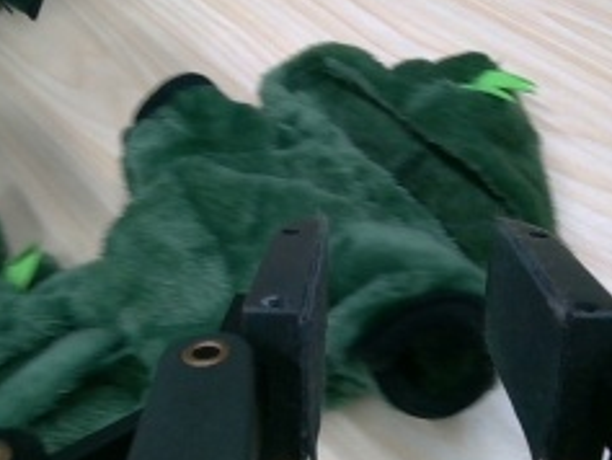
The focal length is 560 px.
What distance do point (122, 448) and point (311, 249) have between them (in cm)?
3.7

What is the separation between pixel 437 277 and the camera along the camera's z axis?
139mm

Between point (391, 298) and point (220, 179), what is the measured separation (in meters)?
0.077

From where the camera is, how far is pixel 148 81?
0.282m

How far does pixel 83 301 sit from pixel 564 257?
141 millimetres

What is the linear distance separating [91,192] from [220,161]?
83 millimetres

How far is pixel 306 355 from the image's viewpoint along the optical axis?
0.072 metres

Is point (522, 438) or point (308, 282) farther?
point (522, 438)

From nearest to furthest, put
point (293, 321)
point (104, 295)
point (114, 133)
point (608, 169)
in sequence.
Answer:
1. point (293, 321)
2. point (104, 295)
3. point (608, 169)
4. point (114, 133)

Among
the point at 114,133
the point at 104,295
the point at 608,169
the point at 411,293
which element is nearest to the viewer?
the point at 411,293

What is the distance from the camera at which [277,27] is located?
0.288m

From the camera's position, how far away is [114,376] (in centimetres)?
17.8

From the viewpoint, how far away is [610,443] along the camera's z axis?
0.070 metres

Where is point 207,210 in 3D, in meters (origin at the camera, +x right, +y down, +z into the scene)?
(-0.031, -0.006, 0.184)

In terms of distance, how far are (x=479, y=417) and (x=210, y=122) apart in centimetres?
13.8

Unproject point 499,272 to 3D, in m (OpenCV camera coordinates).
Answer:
(0.033, 0.007, 0.092)

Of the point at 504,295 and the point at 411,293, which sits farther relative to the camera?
the point at 411,293

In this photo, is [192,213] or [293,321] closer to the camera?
[293,321]

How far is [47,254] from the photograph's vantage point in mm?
237

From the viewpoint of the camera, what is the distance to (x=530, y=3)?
10.68 inches

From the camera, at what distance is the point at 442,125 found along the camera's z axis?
0.183 m

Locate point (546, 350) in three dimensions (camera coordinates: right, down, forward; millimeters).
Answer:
(32, 16, 73)

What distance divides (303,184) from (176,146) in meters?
0.061
